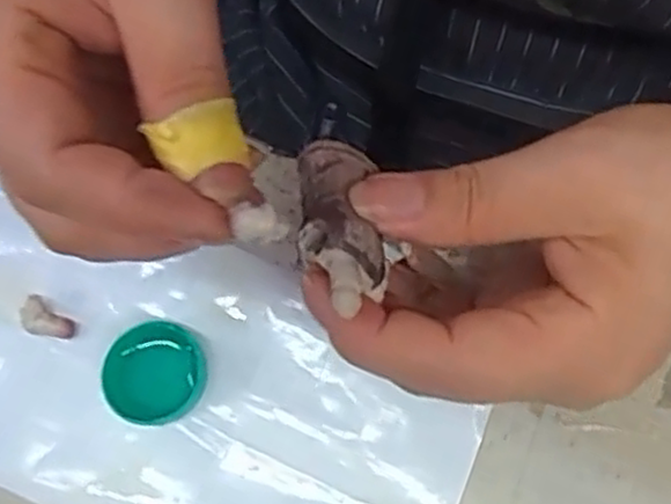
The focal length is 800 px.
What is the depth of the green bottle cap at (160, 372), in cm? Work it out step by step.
Edges: (101, 372), (207, 372)
Real span ≈ 3.5 cm
Span in the image = 207 − 101 = 106 px
Depth = focal length × real span ÷ span in the image = 800 × 3.5 ÷ 106 = 26.4 cm
